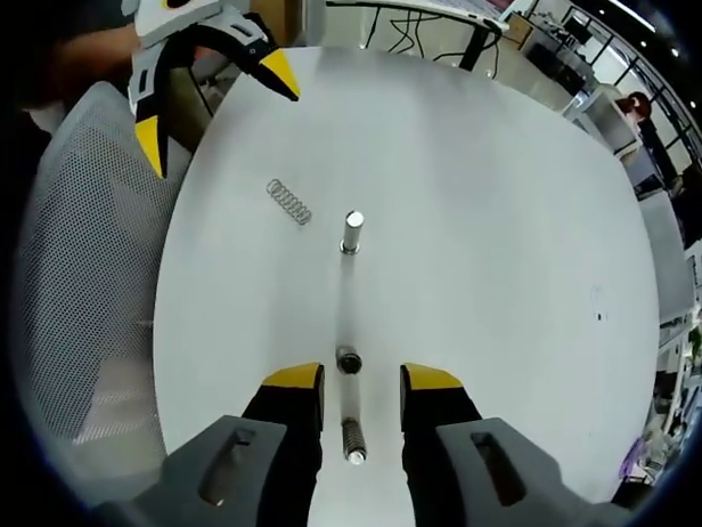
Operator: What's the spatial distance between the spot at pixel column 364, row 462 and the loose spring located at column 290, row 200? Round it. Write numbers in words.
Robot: twenty-six centimetres
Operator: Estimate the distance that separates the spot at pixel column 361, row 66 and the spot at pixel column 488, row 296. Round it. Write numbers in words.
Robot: thirty-nine centimetres
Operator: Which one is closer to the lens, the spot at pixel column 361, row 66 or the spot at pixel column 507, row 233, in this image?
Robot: the spot at pixel column 507, row 233
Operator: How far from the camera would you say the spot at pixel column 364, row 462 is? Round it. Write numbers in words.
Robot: sixteen centimetres
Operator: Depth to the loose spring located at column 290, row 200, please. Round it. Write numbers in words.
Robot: twenty-two centimetres
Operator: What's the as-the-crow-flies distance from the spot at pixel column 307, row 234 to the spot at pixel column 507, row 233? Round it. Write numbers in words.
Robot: twenty-two centimetres
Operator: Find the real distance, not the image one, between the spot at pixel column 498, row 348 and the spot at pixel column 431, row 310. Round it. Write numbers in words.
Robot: nine centimetres
